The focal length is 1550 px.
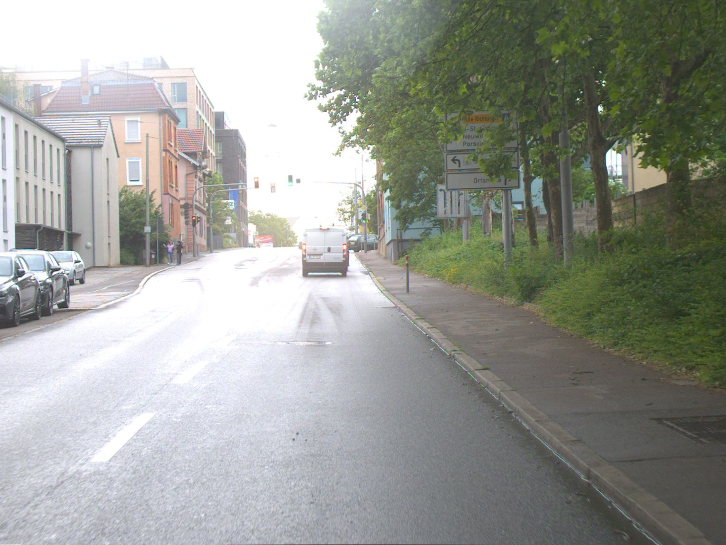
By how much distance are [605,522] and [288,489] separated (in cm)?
212

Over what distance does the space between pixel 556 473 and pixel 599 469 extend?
47 cm

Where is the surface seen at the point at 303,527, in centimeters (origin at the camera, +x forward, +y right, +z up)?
(846, -32, -138)

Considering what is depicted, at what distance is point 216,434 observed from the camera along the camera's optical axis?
1256cm

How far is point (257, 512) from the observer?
8.95 m

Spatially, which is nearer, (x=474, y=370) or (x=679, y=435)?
(x=679, y=435)

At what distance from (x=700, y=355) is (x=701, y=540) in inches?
366

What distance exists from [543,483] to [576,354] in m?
9.48

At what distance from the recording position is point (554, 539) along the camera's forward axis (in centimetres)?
818

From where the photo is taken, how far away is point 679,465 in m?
9.97

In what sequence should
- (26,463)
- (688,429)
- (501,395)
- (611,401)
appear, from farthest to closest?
(501,395) → (611,401) → (688,429) → (26,463)

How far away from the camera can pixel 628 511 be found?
898 cm

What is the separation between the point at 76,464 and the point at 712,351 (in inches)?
316

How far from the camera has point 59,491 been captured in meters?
9.57

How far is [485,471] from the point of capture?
10.5m

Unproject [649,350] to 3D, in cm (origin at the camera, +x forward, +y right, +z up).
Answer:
(1862, 342, -93)

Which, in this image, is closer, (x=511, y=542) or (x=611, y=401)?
(x=511, y=542)

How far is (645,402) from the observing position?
1376 centimetres

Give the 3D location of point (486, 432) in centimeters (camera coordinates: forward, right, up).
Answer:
(1287, 102, -131)

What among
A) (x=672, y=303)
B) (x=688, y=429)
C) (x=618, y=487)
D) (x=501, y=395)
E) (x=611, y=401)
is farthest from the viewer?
(x=672, y=303)

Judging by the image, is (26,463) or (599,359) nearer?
(26,463)

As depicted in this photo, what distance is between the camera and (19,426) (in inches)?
504

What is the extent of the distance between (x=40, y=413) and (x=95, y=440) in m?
1.80
